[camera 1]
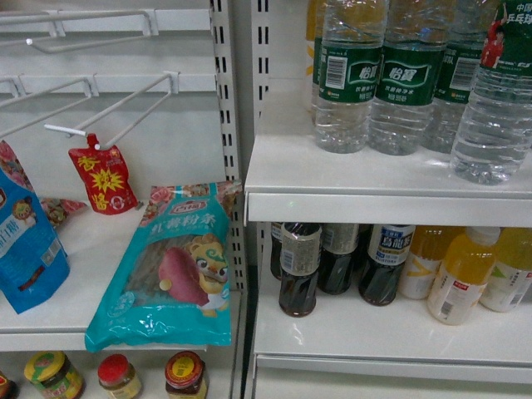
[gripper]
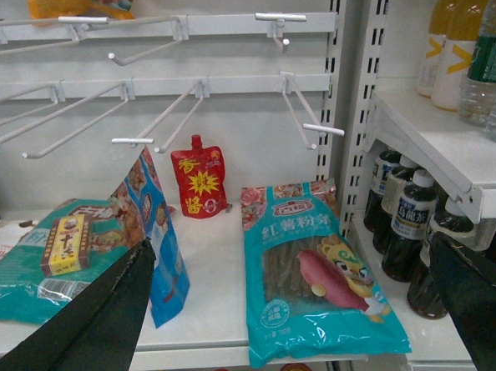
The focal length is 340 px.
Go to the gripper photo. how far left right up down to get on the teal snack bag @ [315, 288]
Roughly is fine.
7 centimeters to the right / 30 centimeters down

